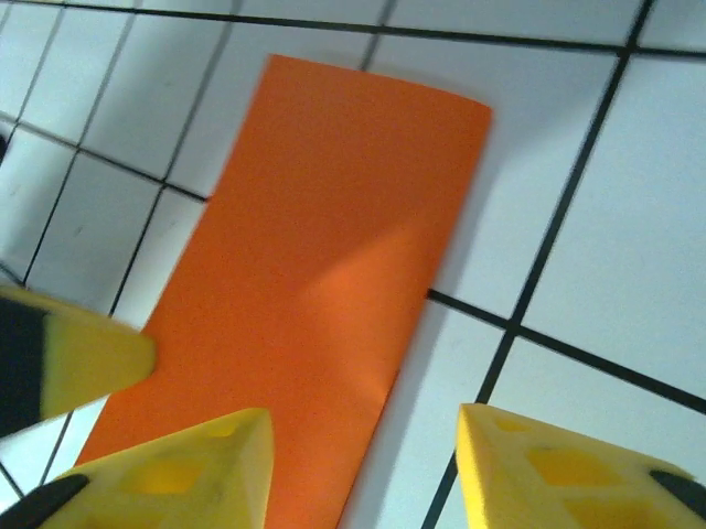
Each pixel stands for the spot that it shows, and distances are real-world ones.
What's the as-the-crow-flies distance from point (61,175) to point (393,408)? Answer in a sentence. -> The direct distance between point (61,175) and point (393,408) works out to 28.1cm.
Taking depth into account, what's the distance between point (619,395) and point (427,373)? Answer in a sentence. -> The 3D distance between point (619,395) and point (427,373) comes to 5.9cm.
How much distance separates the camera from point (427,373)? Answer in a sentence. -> The distance from the camera to point (427,373) is 15.6cm.
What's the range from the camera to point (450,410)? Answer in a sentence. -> Along the camera's viewing axis, point (450,410) is 14.9cm out.
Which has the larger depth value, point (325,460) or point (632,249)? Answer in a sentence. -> Looking at point (325,460) and point (632,249), the one further back is point (325,460).
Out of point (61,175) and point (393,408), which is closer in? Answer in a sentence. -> Between point (393,408) and point (61,175), the nearer to the camera turns out to be point (393,408).
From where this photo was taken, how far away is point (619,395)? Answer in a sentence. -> The picture puts point (619,395) at a depth of 12.8cm.
